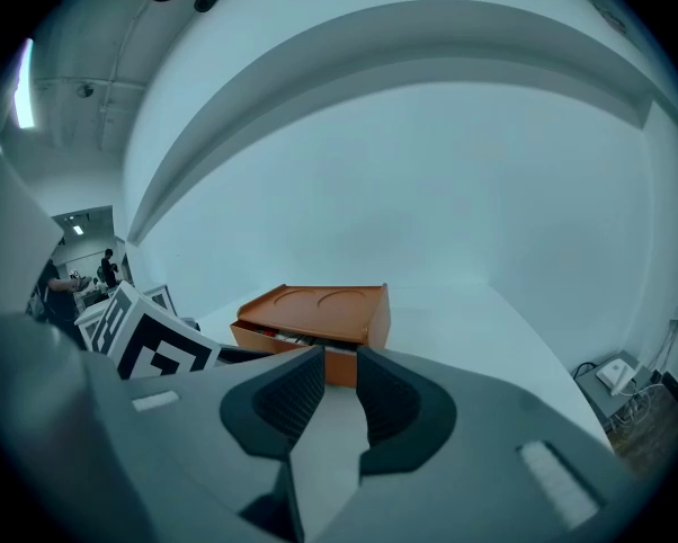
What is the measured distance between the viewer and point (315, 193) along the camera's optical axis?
455 mm

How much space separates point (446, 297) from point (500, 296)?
0.131 meters

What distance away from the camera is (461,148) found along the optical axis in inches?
11.25

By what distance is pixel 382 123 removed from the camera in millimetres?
331

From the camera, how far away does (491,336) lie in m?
0.218

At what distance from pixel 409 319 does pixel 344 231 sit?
0.282 m

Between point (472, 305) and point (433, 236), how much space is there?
18.8 centimetres

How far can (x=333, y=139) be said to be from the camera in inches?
15.19

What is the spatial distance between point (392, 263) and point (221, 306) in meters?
0.963

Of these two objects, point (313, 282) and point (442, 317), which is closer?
point (442, 317)

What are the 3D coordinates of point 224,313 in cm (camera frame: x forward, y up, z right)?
(50.8, -14.4, -38.5)

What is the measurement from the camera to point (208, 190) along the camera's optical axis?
628mm

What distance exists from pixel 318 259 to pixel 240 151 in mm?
510

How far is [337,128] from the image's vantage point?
373 millimetres

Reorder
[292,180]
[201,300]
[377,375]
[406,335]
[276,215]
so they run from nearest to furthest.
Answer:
[377,375] → [406,335] → [292,180] → [276,215] → [201,300]

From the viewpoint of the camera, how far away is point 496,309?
26.9cm

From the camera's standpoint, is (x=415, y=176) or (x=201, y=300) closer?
(x=415, y=176)

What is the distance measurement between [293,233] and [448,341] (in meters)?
0.497

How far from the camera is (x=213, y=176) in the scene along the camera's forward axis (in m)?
0.591

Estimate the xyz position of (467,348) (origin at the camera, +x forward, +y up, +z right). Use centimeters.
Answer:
(22.1, -12.6, 20.7)

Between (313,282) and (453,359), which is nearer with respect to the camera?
(453,359)

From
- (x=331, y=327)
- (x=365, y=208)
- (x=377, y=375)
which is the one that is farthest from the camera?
(x=365, y=208)

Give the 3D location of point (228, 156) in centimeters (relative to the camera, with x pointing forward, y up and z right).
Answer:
(53.1, 45.7, -44.8)
